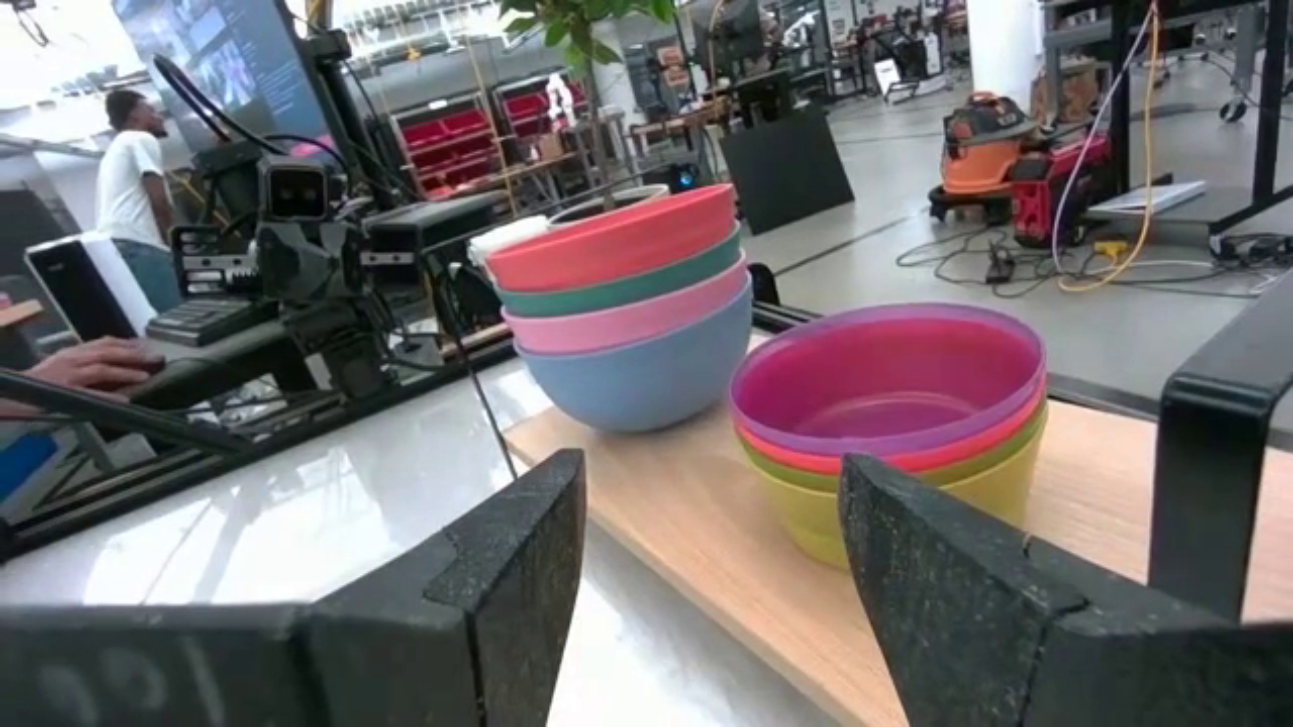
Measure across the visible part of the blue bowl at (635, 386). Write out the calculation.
Actual size ~ 11.8 cm
Edges: (551, 397), (748, 342)
Size in the image = sqrt((748 - 551)**2 + (397 - 342)**2) = 205 px
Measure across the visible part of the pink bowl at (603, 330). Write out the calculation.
Actual size ~ 13.1 cm
Edges: (515, 338), (745, 284)
Size in the image = sqrt((745 - 515)**2 + (338 - 284)**2) = 236 px
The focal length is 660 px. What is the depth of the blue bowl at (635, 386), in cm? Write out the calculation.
Distance = focal length * actual size / size in the image = 660 * 11.8 / 205 = 38.0 cm
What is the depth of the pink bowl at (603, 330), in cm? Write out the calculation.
Distance = focal length * actual size / size in the image = 660 * 13.1 / 236 = 36.6 cm
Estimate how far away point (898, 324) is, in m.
0.305
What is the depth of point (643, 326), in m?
0.335
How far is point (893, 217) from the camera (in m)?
4.096
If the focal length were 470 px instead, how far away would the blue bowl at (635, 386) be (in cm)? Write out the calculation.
Distance = focal length * actual size / size in the image = 470 * 11.8 / 205 = 27.1 cm
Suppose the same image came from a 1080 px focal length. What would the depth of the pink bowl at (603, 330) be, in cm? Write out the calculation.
Distance = focal length * actual size / size in the image = 1080 * 13.1 / 236 = 59.9 cm
